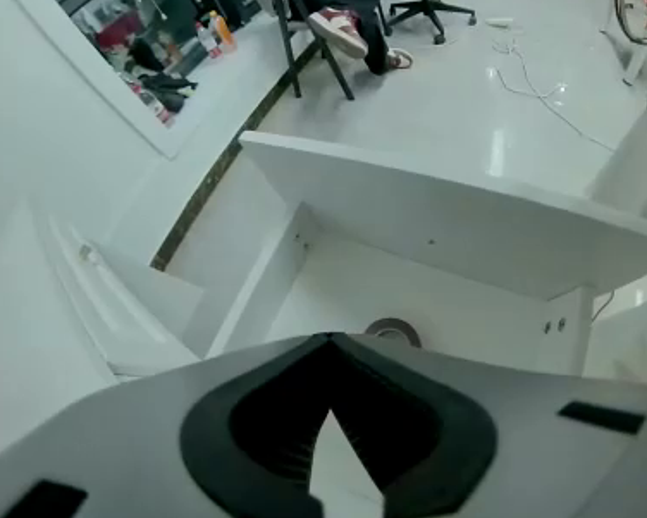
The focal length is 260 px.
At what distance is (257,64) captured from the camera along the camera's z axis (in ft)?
3.645

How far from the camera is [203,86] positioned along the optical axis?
1002mm

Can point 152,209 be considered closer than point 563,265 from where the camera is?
No

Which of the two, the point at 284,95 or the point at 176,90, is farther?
the point at 284,95

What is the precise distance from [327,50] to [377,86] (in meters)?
0.364

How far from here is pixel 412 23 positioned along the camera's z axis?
1294 mm

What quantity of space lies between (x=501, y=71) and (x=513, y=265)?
56.91 inches

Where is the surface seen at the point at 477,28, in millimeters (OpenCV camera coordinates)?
(1021, -1436, 1116)

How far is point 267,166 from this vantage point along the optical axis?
0.821 ft

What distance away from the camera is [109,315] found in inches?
10.30

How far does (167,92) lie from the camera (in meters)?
0.894

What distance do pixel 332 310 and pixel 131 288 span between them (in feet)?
2.445

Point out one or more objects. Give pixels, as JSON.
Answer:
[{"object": "small dark ring", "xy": [391, 331]}]

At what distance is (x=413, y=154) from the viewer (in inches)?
39.57

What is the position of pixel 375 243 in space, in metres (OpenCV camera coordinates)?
(0.065, -0.018, 0.322)

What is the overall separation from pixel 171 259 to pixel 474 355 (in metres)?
1.283

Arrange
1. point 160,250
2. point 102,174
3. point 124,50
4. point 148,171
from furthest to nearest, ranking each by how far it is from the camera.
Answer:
point 124,50 > point 160,250 > point 148,171 > point 102,174

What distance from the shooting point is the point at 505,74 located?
967 mm
